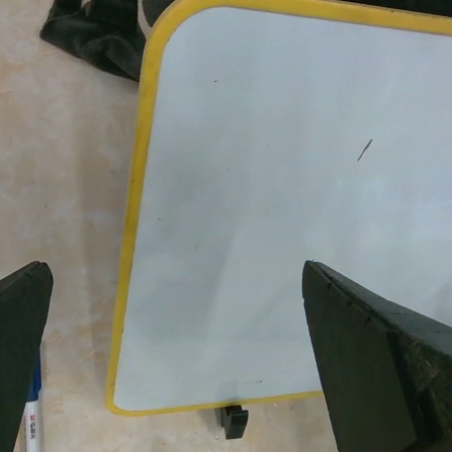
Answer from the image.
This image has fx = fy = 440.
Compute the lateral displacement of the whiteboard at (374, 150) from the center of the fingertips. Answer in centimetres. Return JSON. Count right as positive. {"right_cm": 9.2}
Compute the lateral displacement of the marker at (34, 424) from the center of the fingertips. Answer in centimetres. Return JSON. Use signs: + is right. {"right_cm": -9.7}
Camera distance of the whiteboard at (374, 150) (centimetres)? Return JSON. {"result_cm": 20.1}
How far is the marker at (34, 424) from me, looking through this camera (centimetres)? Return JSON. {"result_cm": 30.1}
